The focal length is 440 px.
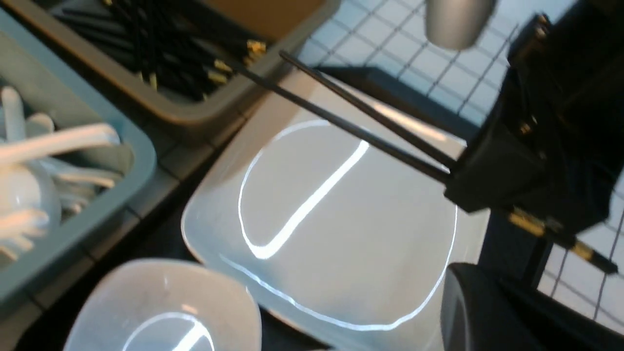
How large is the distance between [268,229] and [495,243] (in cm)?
21.3

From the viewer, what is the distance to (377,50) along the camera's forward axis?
1.738ft

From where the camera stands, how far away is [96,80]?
381 mm

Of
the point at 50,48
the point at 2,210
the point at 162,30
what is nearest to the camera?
the point at 2,210

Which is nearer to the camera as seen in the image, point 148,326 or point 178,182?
point 148,326

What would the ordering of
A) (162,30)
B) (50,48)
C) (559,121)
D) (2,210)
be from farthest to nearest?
1. (162,30)
2. (50,48)
3. (2,210)
4. (559,121)

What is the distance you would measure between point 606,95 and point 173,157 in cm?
33.8

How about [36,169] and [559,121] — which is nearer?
[559,121]

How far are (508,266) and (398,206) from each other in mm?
114

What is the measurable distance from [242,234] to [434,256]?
17.0cm

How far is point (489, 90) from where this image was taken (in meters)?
0.522

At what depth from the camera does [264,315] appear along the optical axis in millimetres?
344

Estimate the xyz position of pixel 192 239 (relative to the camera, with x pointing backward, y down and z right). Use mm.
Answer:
(-348, 46, -96)

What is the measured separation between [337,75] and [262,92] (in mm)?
85

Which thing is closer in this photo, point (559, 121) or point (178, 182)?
point (559, 121)

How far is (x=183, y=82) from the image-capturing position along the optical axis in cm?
44.3

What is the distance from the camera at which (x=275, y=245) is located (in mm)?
375

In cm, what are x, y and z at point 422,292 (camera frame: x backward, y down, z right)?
(-37.2, 9.4, 9.2)

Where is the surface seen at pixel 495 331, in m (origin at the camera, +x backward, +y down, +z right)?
(-0.083, 0.028, 0.034)

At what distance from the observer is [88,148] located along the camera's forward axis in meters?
0.340

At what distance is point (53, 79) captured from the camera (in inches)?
12.88

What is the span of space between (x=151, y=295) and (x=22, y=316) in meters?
0.092

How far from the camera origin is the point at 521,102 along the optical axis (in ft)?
0.698
